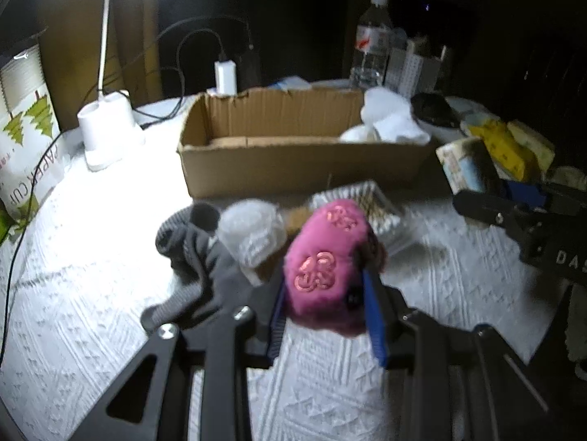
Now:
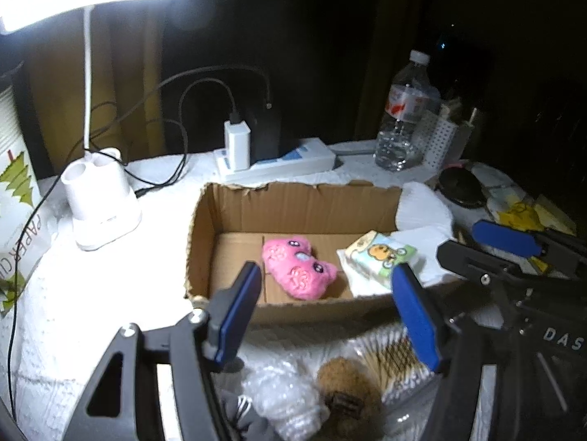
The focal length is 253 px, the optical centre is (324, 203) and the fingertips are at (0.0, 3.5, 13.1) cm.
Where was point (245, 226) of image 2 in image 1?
[231, 131]
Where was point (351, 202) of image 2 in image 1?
[318, 103]
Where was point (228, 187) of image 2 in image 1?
[217, 97]
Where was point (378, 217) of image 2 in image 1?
[345, 119]
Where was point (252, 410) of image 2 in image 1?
[219, 242]
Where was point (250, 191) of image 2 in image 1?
[234, 98]
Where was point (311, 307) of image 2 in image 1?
[278, 150]
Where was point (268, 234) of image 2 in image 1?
[251, 137]
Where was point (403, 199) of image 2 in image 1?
[367, 100]
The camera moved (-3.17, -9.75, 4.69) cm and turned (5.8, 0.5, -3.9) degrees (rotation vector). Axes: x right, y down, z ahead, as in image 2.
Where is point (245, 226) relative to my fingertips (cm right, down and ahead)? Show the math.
Match in image 1: (231, 131)
Lens distortion: too large to triangulate
Estimated depth ≈ 27.0 cm
Right of the camera ≈ -8.8 cm
Down from the camera ≈ 2.6 cm
Offset = (right, down, depth) - fingertips = (-8.8, 2.6, 27.0) - (0.0, 3.5, 13.1) = (-8.8, -0.9, 13.9) cm
Between the fingers? no
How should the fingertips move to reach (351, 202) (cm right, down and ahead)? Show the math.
Match in image 1: (318, 103)
Lens distortion: too large to triangulate
Estimated depth ≈ 28.2 cm
Right of the camera = (x - centre x) * depth / focal length = (351 - 324) * 28.2 / 253 = 3.0 cm
Down from the camera = (y - centre y) * depth / focal length = (202 - 203) * 28.2 / 253 = -0.1 cm
Offset = (right, down, depth) - fingertips = (3.0, -0.1, 28.2) - (0.0, 3.5, 13.1) = (3.0, -3.6, 15.1) cm
Between the fingers? no
